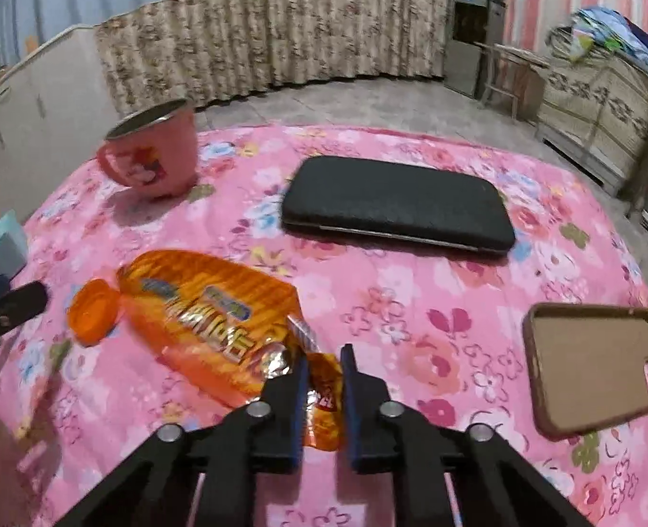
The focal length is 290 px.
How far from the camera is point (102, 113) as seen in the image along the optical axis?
3.522ft

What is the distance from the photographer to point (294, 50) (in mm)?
1793

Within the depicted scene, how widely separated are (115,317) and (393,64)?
276.3 cm

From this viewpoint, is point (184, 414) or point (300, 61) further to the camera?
point (300, 61)

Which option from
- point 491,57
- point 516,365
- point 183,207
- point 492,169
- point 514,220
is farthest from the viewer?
point 491,57

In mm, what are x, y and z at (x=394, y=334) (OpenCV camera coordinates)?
(33, 33, 131)

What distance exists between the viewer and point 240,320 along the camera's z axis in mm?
134

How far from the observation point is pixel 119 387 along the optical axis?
0.366 ft

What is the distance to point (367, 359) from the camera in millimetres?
123

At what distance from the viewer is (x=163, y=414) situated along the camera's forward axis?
10.5cm

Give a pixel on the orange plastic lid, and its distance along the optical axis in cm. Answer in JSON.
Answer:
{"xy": [91, 314], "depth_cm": 13.1}

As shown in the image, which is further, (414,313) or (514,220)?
(514,220)

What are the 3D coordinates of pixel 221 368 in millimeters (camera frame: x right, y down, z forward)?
(-45, 46, 118)

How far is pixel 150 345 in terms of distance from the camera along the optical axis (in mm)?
127

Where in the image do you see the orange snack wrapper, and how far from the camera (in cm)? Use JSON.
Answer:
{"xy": [207, 319], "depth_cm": 13.4}

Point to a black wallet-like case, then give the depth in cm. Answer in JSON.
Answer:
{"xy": [397, 204], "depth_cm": 17.5}

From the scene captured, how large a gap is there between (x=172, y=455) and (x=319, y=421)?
6.3cm

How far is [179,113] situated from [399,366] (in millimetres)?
212

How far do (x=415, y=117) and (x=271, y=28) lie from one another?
4.025 feet

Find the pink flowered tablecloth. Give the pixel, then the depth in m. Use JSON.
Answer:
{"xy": [417, 297], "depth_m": 0.144}

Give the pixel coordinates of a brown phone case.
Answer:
[601,369]

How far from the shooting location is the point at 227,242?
0.17 metres
